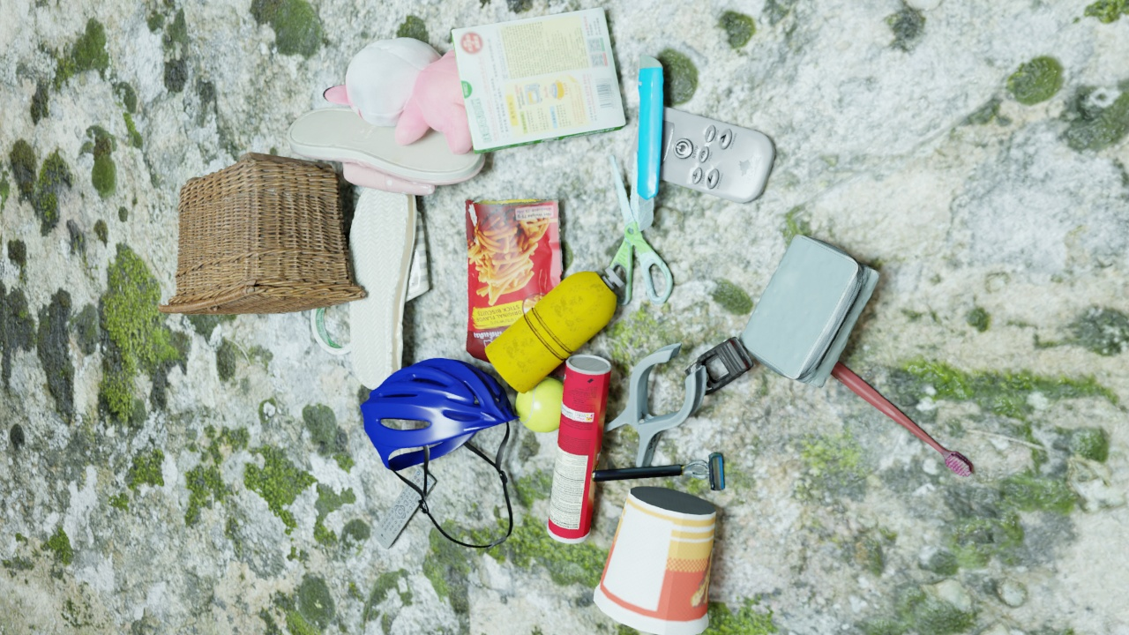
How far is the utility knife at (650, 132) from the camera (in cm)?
85.7
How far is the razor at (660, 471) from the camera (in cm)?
89.1
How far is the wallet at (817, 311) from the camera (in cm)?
78.5
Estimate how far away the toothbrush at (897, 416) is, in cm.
78.8
